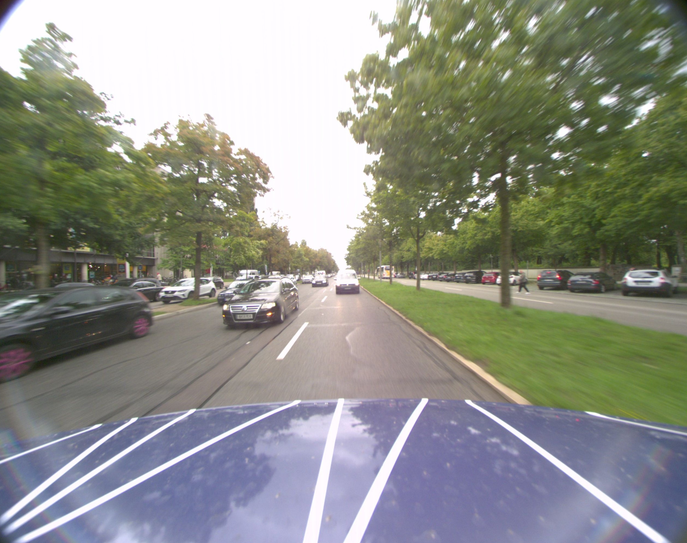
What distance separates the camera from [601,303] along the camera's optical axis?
12293mm

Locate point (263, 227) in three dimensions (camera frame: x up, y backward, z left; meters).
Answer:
(4.64, -26.22, 8.45)

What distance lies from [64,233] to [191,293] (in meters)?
12.6

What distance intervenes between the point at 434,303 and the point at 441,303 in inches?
12.4

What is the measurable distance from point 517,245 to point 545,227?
4.15 metres

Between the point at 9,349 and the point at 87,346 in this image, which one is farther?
the point at 87,346

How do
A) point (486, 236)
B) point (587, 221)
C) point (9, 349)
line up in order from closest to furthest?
point (9, 349)
point (587, 221)
point (486, 236)

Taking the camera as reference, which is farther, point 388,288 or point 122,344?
point 388,288

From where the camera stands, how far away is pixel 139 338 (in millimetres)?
6514

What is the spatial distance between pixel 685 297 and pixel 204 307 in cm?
2696

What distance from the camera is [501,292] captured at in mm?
6618

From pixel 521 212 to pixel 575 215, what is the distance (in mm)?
4400

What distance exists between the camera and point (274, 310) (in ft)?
24.5

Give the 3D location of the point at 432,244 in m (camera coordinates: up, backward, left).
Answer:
(5.94, -54.48, -19.46)

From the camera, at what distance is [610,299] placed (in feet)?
47.9

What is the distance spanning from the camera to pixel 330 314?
1000cm

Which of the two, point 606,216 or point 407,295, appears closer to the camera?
point 407,295

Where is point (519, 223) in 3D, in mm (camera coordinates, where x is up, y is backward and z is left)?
(5479, -28530, -20049)

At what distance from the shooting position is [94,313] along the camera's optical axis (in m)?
5.43

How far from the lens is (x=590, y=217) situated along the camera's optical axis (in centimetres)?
1930

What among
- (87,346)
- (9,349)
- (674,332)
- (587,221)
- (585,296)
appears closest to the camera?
(9,349)

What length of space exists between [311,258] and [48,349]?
146 ft

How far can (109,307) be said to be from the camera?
249 inches
